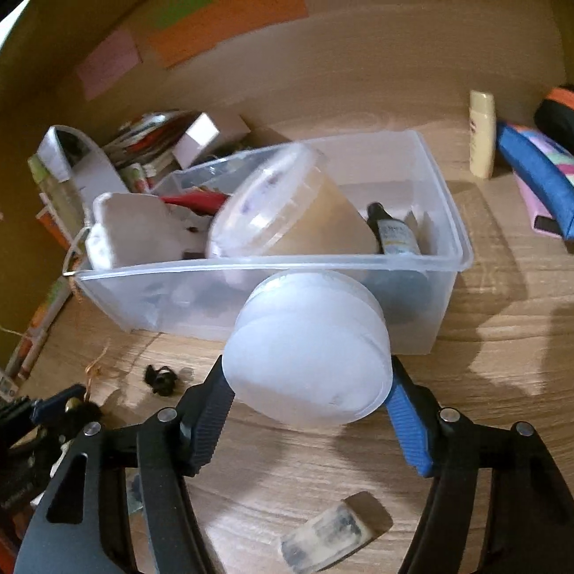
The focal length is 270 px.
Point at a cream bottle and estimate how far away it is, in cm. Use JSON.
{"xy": [482, 132], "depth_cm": 20.4}
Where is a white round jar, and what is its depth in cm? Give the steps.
Pixel: (311, 349)
Edge pixels: (224, 348), (390, 348)
Size in the image = 390 - 224 = 166 px
Actual size ~ 5.9 cm
Distance from the camera = focal length * actual size / size in the image = 270 * 5.9 / 166 = 9.6 cm
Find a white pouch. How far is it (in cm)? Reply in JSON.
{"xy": [135, 229], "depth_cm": 13.3}
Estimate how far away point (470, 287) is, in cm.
16.1
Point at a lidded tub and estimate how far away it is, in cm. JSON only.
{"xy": [275, 211], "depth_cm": 10.3}
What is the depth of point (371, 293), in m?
0.106
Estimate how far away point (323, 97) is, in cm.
26.3
